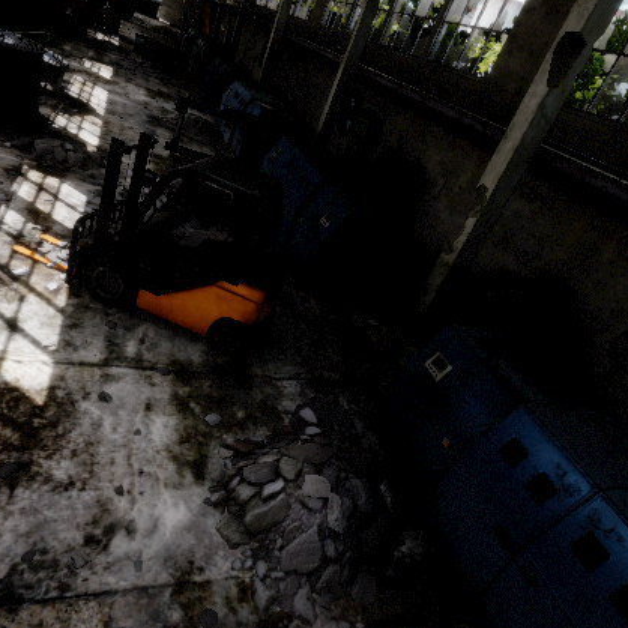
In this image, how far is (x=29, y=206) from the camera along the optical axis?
841 centimetres

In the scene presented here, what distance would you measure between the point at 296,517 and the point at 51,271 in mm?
5083

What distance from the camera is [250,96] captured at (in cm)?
1624

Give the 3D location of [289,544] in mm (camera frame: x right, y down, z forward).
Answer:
(-234, 2178, 4703)

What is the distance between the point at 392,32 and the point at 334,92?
17798 millimetres

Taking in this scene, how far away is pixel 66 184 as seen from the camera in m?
9.68

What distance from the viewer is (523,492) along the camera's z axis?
4627mm

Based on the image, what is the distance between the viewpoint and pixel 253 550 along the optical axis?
4.65 m

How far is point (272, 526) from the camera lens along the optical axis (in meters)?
4.80

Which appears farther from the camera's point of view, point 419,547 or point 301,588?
point 419,547

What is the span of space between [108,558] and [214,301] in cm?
327

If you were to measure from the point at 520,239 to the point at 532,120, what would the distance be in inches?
165

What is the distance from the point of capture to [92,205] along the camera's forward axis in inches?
366

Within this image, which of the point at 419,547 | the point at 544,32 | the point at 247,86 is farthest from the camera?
the point at 247,86

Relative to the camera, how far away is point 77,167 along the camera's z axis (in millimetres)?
10455

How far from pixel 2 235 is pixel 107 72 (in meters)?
15.7

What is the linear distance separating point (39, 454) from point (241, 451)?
201 cm

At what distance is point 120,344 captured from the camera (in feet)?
20.8

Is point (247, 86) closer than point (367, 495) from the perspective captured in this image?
No

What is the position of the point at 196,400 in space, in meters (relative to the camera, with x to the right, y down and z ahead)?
(-1.45, 1.04, 6.00)

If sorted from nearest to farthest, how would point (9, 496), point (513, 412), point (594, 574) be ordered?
point (594, 574) < point (9, 496) < point (513, 412)

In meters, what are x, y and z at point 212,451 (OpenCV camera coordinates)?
(-1.13, 1.51, 5.44)

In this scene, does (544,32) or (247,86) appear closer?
(544,32)
